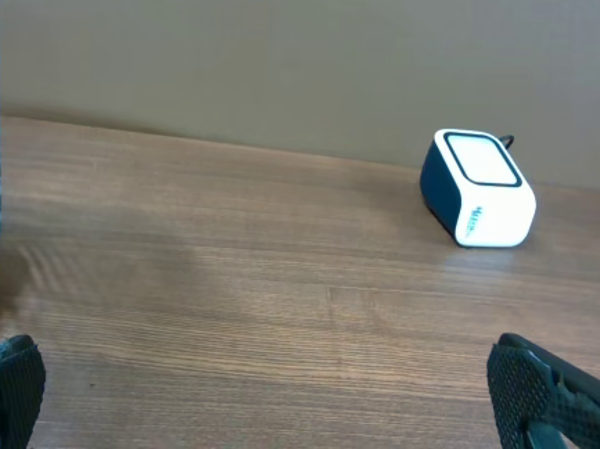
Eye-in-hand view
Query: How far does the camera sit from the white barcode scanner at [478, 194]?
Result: 45.6 centimetres.
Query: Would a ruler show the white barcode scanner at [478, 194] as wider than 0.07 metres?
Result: Yes.
